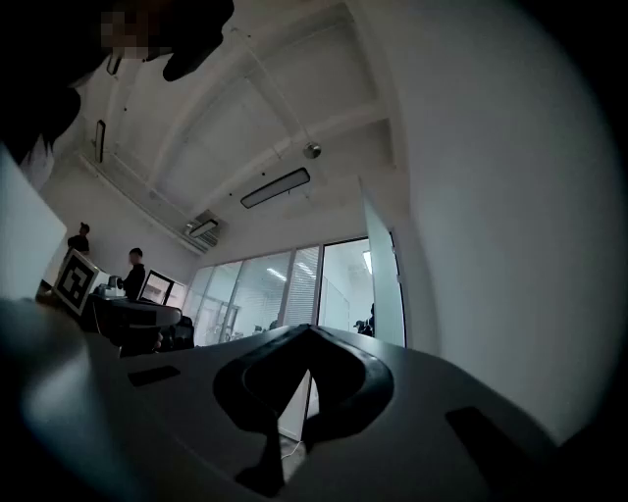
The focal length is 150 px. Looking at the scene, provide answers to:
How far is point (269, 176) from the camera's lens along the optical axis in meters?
2.583

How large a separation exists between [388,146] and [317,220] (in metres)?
1.669

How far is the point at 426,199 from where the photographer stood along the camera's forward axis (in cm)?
91.6

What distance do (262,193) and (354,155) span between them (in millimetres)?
1596

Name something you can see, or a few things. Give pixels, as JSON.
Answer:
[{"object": "glass door", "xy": [385, 279]}, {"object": "white wall", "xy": [491, 246]}]

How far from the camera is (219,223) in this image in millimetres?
3780

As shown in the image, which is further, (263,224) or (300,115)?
(263,224)

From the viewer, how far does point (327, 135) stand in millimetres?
1739

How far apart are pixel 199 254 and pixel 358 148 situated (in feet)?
15.860

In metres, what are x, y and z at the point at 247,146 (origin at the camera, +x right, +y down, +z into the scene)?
(-1.071, -1.710, 2.022)

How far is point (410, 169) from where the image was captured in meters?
1.080

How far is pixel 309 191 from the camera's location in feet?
8.400

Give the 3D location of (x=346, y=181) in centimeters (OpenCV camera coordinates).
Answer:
(58.7, -122.0, 244.4)

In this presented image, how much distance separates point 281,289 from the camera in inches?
75.88

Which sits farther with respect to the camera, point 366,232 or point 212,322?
point 212,322

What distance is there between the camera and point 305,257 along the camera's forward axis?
6.643 ft

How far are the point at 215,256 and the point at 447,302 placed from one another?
4308 mm

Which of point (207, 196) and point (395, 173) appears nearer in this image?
point (395, 173)
